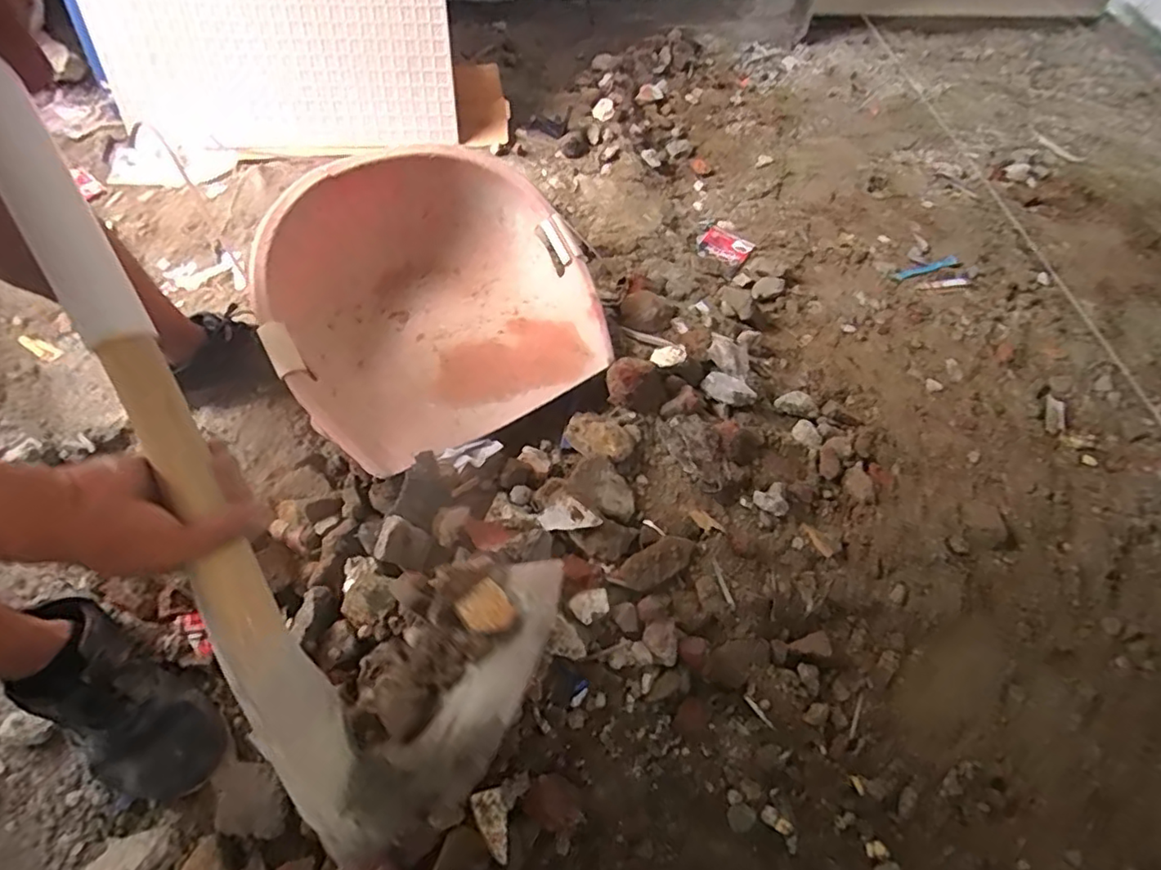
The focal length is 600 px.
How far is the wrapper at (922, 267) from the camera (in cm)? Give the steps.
Edges: (891, 277), (958, 260)
Physical size ≈ 13.2 cm
Size in pixels = √((958 - 891)² + (277 - 260)²) = 69 px
Distance from the camera = focal length · physical size / size in pixels = 600 · 13.2 / 69 = 114.8 cm
